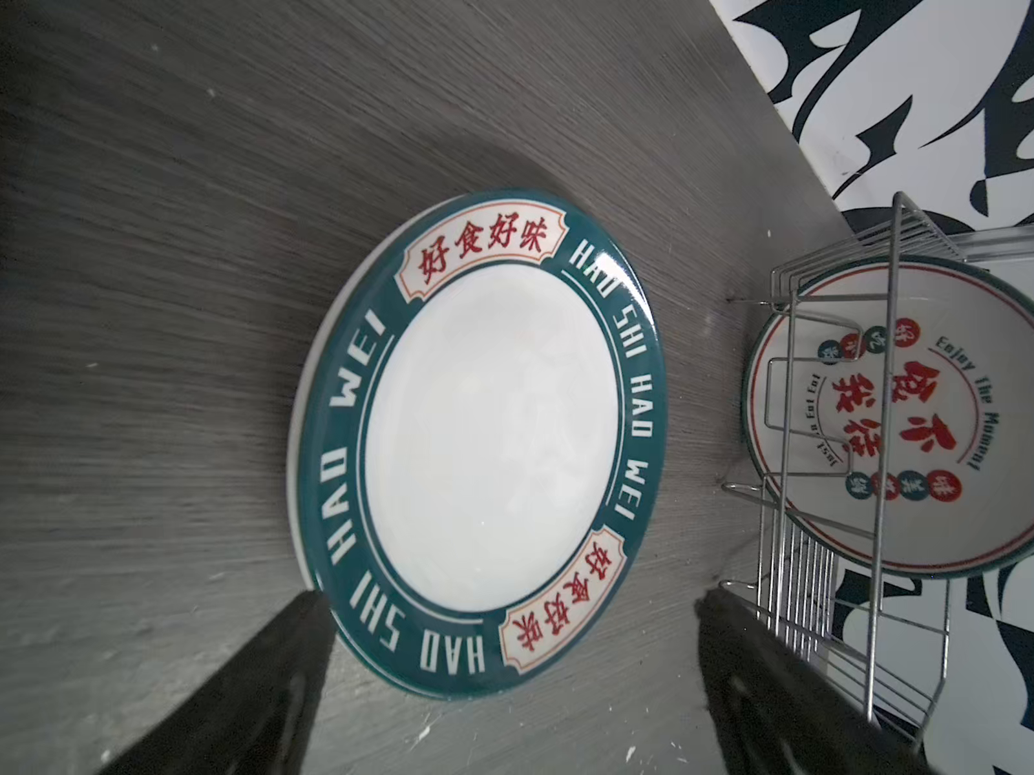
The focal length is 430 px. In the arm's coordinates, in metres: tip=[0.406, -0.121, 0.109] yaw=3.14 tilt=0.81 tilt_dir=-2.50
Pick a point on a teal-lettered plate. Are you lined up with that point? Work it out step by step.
Teal-lettered plate: pixel (478, 442)
Spot straight below the gripper: (363, 521)
Offset right in the image ~ 0.056 m
Offset up in the image ~ 0.019 m
Image right, in the arm's axes = (cos(yaw), sin(yaw)) = (cos(3.14), sin(3.14)) = (-1.000, 0.002)
Image up, in the arm's axes = (-sin(yaw), cos(yaw)) = (-0.002, -1.000)
Move = offset right * image right + offset up * image up = 0.056 * (-1.000, 0.002) + 0.019 * (-0.002, -1.000) = (-0.056, -0.019) m
Target = tip + move = (0.406, -0.121) + (-0.056, -0.019) = (0.350, -0.140) m
Distance to move = sqrt((-0.056)**2 + (-0.019)**2) = 0.059 m
Lined up (within 0.02 m)? 0.059 >= 0.02, so no
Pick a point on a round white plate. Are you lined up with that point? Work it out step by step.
Round white plate: pixel (991, 442)
Spot straight below the gripper: (363, 521)
Offset right in the image ~ 0.321 m
Offset up in the image ~ 0.008 m
Image right, in the arm's axes = (cos(yaw), sin(yaw)) = (cos(3.14), sin(3.14)) = (-1.000, 0.002)
Image up, in the arm's axes = (-sin(yaw), cos(yaw)) = (-0.002, -1.000)
Move = offset right * image right + offset up * image up = 0.321 * (-1.000, 0.002) + 0.008 * (-0.002, -1.000) = (-0.321, -0.007) m
Target = tip + move = (0.406, -0.121) + (-0.321, -0.007) = (0.085, -0.128) m
Distance to move = sqrt((-0.321)**2 + (-0.007)**2) = 0.321 m
Lined up (within 0.02 m)? 0.321 >= 0.02, so no
